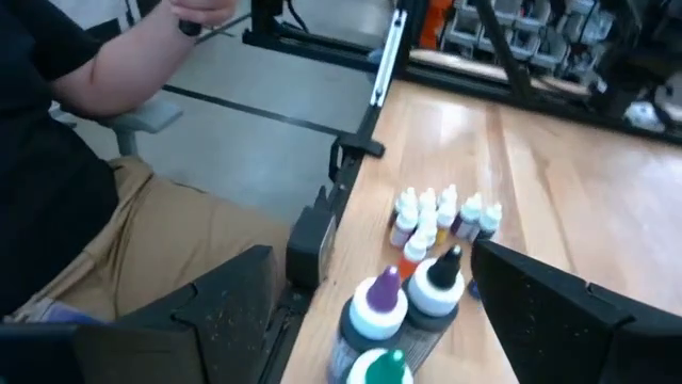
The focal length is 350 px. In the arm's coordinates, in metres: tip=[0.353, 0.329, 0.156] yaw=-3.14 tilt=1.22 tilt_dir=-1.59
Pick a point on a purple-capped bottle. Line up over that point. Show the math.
Purple-capped bottle: pixel (375, 309)
Going straight down, the gripper lands at: (355, 350)
Gap right in the image ≈ 0.010 m
Gap up in the image ≈ 0.018 m
Image right, in the arm's axes = (cos(yaw), sin(yaw)) = (cos(-3.14), sin(-3.14)) = (-1.000, -0.002)
Image up, in the arm's axes = (-sin(yaw), cos(yaw)) = (0.002, -1.000)
Move = gap right × image right + gap up × image up = 0.010 × (-1.000, -0.002) + 0.018 × (0.002, -1.000) = (-0.010, -0.018) m
New position = tip + move = (0.353, 0.329) + (-0.010, -0.018) = (0.343, 0.311) m
Length of the move = √((-0.010)² + (-0.018)²) = 0.021 m
Lined up before moving (within 0.02 m)? 0.021 ≥ 0.02, so no
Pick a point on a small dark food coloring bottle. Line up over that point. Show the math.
Small dark food coloring bottle: pixel (434, 287)
Going straight down, the gripper lands at: (355, 350)
Gap right in the image ≈ 0.042 m
Gap up in the image ≈ 0.035 m
Image right, in the arm's axes = (cos(yaw), sin(yaw)) = (cos(-3.14), sin(-3.14)) = (-1.000, -0.002)
Image up, in the arm's axes = (-sin(yaw), cos(yaw)) = (0.002, -1.000)
Move = gap right × image right + gap up × image up = 0.042 × (-1.000, -0.002) + 0.035 × (0.002, -1.000) = (-0.042, -0.035) m
New position = tip + move = (0.353, 0.329) + (-0.042, -0.035) = (0.311, 0.294) m
Length of the move = √((-0.042)² + (-0.035)²) = 0.055 m
Lined up before moving (within 0.02 m)? 0.055 ≥ 0.02, so no
